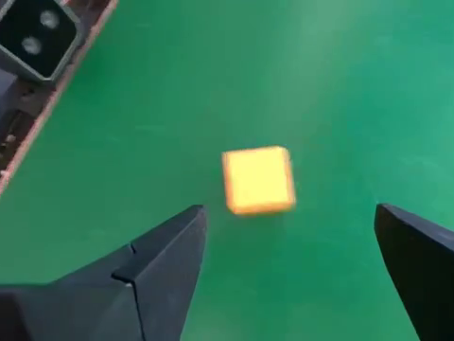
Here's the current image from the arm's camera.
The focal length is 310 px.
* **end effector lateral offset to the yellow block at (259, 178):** left by 15 mm
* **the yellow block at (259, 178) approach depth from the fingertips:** 45 mm
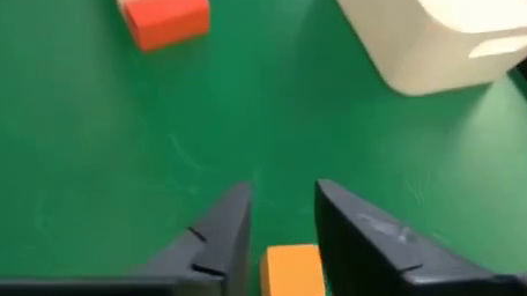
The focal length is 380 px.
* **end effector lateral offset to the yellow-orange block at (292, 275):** right by 9 mm
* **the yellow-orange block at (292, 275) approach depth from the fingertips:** 65 mm
